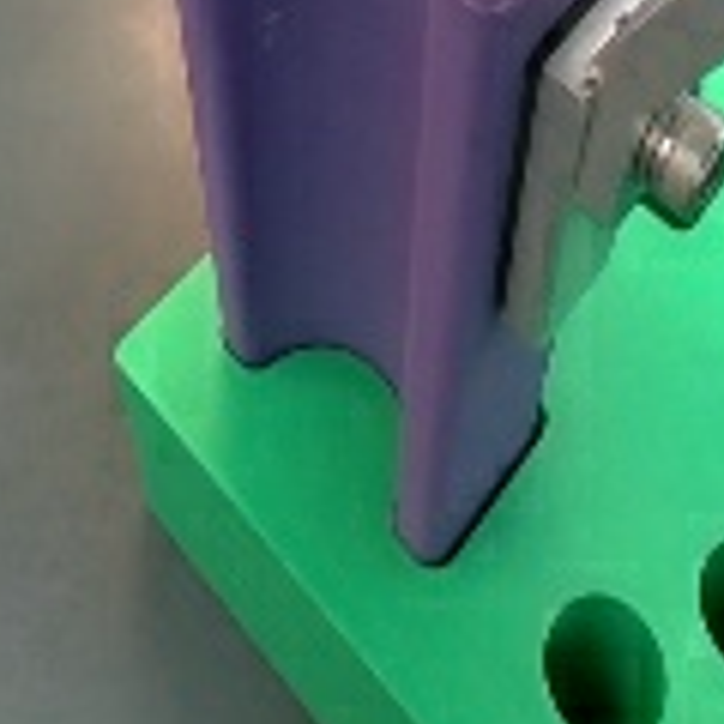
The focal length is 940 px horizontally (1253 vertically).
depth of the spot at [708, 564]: 18.6cm
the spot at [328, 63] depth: 14.9cm
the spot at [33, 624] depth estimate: 21.9cm
